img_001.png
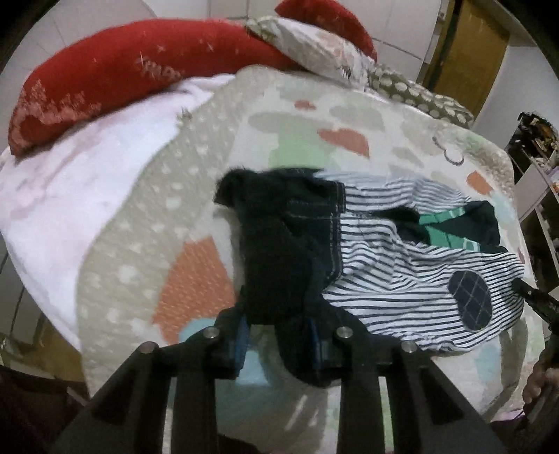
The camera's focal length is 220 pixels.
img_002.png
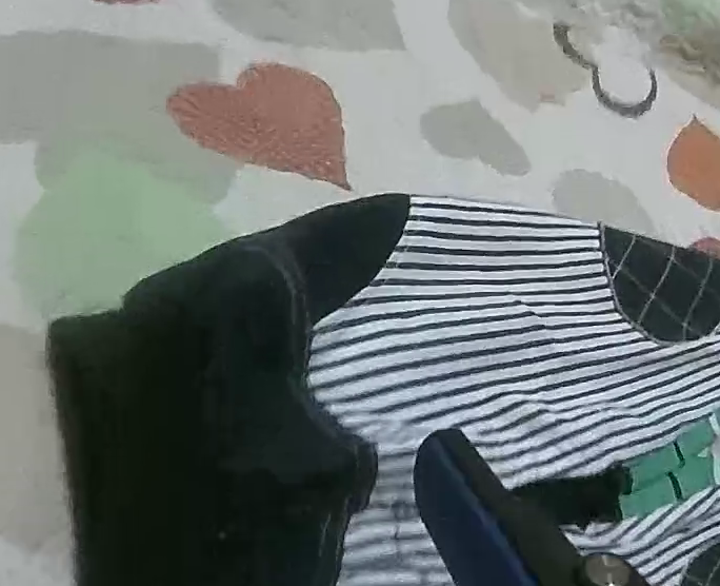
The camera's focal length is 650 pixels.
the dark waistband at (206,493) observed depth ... 0.183 m
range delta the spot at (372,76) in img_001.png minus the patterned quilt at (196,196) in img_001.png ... 0.300 m
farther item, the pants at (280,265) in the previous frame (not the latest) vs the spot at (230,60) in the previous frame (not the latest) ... The spot at (230,60) in the previous frame (not the latest)
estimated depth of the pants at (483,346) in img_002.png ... 0.251 m
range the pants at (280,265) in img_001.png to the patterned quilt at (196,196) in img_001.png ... 0.143 m
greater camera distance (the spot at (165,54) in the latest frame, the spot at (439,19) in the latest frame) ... The spot at (439,19) in the latest frame
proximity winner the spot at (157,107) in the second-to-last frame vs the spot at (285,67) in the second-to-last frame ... The spot at (157,107) in the second-to-last frame
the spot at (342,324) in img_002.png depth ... 0.220 m
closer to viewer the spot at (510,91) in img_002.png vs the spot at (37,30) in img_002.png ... The spot at (37,30) in img_002.png
